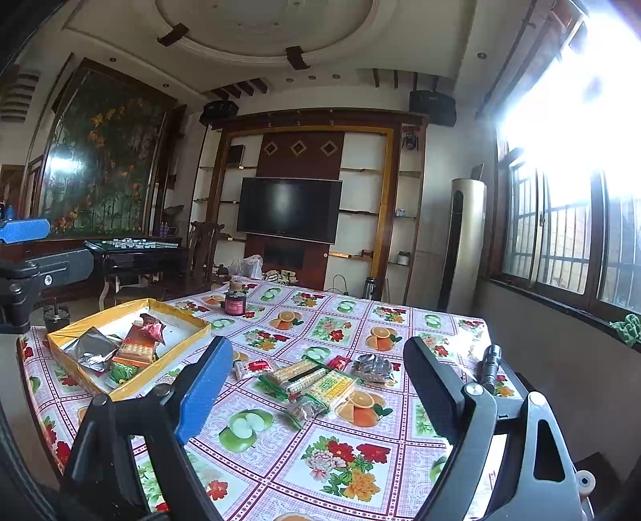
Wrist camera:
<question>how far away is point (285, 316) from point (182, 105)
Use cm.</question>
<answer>405.3 cm</answer>
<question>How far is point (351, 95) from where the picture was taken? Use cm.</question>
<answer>243.6 cm</answer>
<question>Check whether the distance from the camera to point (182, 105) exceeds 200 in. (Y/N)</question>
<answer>N</answer>
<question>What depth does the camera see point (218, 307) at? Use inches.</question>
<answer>25.7 in</answer>
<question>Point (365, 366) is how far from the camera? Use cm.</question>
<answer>41.4 cm</answer>
